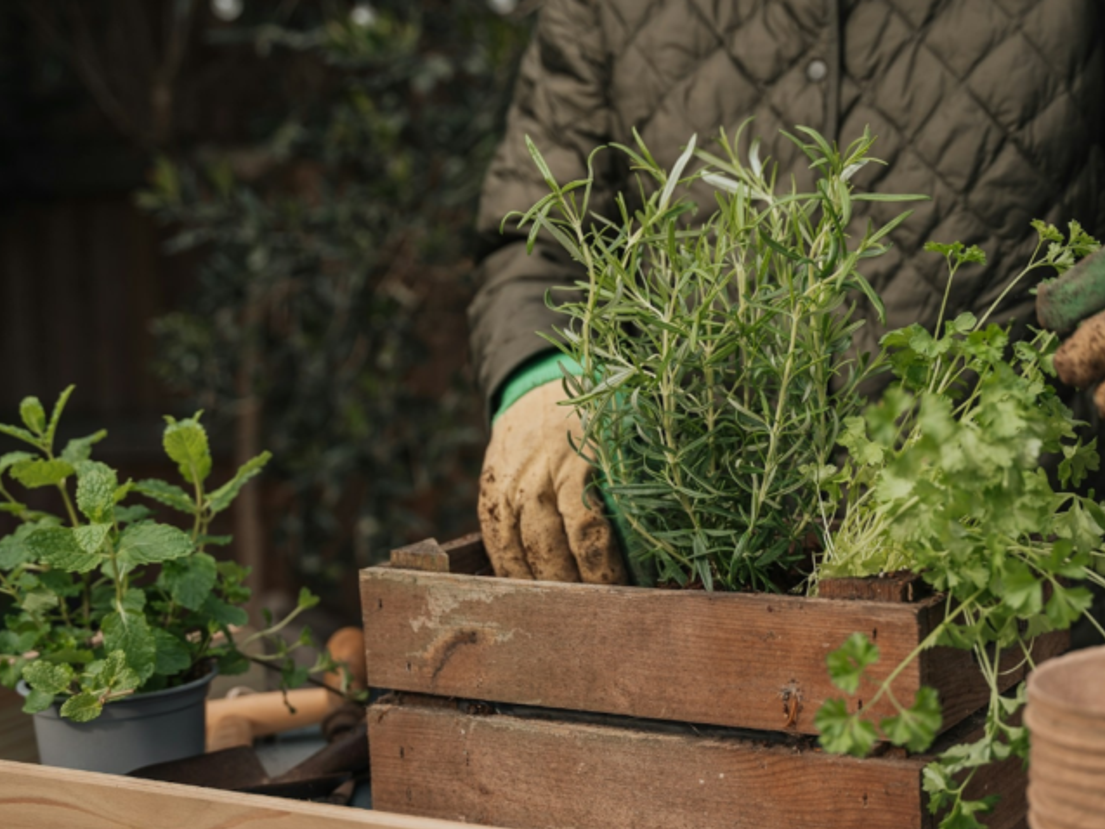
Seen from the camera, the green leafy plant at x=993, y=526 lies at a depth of 0.970 m.
